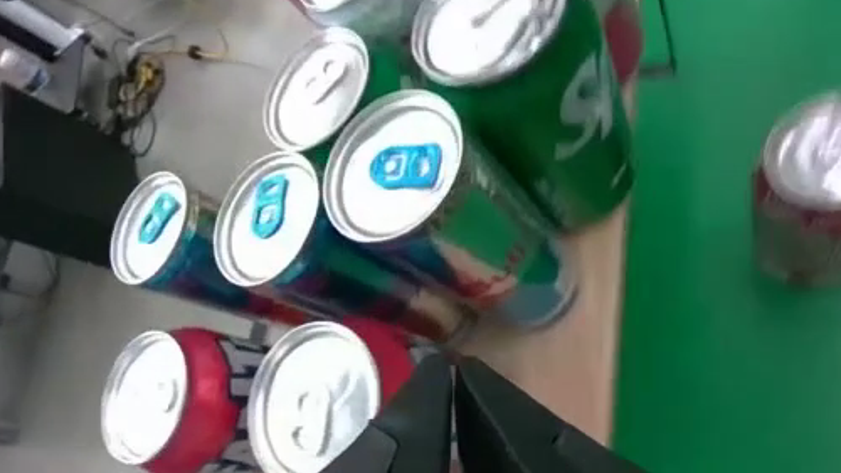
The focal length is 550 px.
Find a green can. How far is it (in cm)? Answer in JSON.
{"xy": [335, 74], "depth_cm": 20.9}
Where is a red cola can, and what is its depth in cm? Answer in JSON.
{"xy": [840, 170], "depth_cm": 23.9}
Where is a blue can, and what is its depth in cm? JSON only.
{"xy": [163, 229], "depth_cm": 22.4}
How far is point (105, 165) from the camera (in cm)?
228.4
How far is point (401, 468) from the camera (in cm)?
6.2
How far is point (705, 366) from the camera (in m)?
0.35
